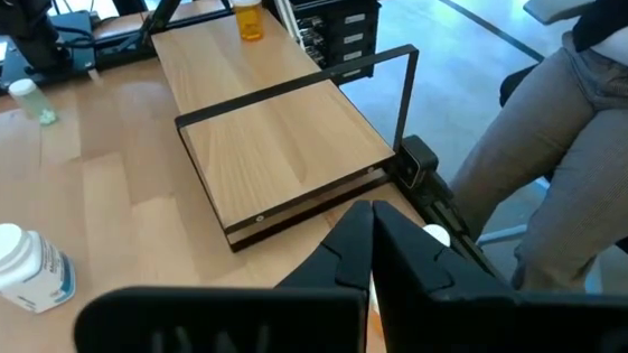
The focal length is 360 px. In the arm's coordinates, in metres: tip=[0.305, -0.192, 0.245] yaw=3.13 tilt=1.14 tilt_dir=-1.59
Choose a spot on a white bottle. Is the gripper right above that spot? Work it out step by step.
White bottle: at (27, 269)
Where the gripper would land: below the picture
Offset right in the picture ~ -0.266 m
Offset up in the picture ~ 0.082 m
Picture right, in the arm's axes = (cos(yaw), sin(yaw)) = (cos(3.13), sin(3.13)) = (-1.000, 0.012)
Picture up, in the arm's axes = (-sin(yaw), cos(yaw)) = (-0.012, -1.000)
Move = offset right * picture right + offset up * picture up = -0.266 * (-1.000, 0.012) + 0.082 * (-0.012, -1.000) = (0.265, -0.085) m
Target = tip + move = (0.305, -0.192) + (0.265, -0.085) = (0.570, -0.277) m
Length of the move = sqrt(0.265**2 + (-0.085)**2) = 0.278 m
Lined up (within 0.02 m)? 0.278 >= 0.02, so no
